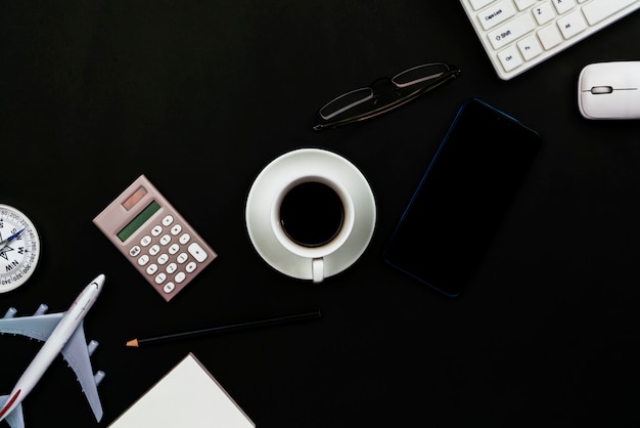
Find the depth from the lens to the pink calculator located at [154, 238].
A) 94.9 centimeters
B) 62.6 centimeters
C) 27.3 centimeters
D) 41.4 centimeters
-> B
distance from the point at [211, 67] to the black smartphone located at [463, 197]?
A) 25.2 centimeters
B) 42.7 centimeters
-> A
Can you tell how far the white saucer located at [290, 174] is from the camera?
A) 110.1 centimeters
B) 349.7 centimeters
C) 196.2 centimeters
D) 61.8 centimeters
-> D
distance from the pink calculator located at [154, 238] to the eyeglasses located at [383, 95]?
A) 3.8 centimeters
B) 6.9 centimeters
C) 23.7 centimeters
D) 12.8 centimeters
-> C
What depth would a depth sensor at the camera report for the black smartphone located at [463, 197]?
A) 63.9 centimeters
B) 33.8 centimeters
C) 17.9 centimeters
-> A
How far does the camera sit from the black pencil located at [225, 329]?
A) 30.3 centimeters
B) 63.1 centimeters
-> B
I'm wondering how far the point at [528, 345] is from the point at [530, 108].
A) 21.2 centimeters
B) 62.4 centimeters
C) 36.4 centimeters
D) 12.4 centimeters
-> A
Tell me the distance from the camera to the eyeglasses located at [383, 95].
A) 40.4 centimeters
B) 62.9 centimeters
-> B
